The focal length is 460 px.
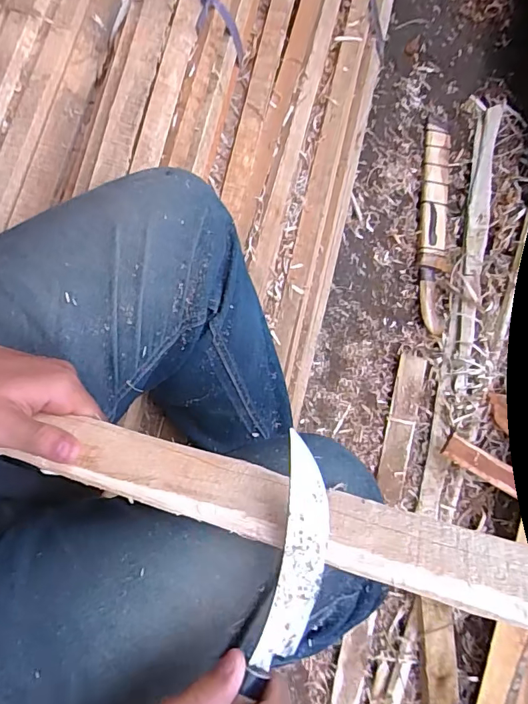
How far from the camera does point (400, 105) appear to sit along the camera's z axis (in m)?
0.99

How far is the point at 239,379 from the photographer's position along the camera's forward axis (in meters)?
0.49

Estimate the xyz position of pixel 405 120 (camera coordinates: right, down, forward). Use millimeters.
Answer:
(302, -496, 994)

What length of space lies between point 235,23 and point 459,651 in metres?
1.05

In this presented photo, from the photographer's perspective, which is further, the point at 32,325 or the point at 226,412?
the point at 226,412

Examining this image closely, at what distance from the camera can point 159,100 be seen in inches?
20.37

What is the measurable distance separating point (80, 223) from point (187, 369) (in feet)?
0.54

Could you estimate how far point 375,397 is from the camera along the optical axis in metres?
0.94

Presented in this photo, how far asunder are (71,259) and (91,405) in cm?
11.9

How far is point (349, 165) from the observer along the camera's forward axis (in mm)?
817

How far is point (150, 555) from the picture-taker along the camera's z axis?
0.907 feet

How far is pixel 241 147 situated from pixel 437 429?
625 millimetres

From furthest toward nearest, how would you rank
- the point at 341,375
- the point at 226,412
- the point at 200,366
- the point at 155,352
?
the point at 341,375 → the point at 226,412 → the point at 200,366 → the point at 155,352

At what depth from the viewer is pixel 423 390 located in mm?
928

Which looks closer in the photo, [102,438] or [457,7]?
[102,438]

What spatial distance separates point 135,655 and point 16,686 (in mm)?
65

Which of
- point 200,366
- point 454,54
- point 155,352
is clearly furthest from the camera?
point 454,54

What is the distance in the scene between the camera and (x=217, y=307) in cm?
42.2

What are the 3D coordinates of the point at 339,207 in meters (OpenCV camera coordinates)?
(0.134, -0.259, 0.829)

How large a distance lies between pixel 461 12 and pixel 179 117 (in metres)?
0.89

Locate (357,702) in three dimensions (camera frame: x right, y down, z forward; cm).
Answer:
(16.6, 62.4, 82.7)

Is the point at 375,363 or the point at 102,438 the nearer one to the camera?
the point at 102,438

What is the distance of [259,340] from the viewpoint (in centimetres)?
51.1
